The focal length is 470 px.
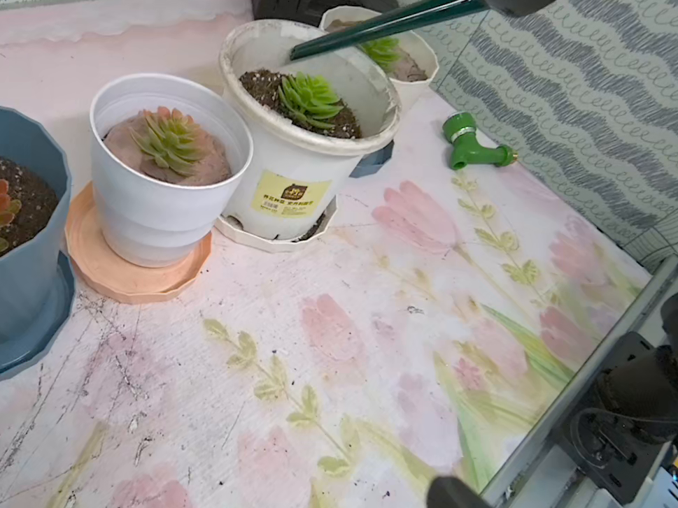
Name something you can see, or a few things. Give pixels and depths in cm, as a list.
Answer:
- bench (266,353): 41.0 cm
- white fluted pot (424,61): 58.2 cm
- green hose fitting (473,142): 71.6 cm

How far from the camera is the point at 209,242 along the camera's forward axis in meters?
0.429

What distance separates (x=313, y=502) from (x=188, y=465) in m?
0.096

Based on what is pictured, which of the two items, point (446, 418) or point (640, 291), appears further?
point (640, 291)

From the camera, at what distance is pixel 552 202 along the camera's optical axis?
750mm

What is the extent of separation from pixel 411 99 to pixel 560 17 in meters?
0.353

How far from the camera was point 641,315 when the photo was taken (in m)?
0.679

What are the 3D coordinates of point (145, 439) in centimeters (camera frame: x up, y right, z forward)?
(-12.8, -14.0, 32.3)

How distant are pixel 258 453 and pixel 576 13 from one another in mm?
699

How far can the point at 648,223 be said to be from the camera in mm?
800

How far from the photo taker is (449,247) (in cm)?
60.3

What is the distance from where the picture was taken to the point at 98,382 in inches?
12.84

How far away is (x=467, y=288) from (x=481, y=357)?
3.14 inches

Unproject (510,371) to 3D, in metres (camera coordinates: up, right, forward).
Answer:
(-0.106, 0.154, 0.530)

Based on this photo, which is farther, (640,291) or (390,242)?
(640,291)

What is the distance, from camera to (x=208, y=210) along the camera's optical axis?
0.351 meters

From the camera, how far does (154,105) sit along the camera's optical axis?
0.381 metres

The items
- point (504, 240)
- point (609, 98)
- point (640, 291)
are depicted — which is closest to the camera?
point (504, 240)
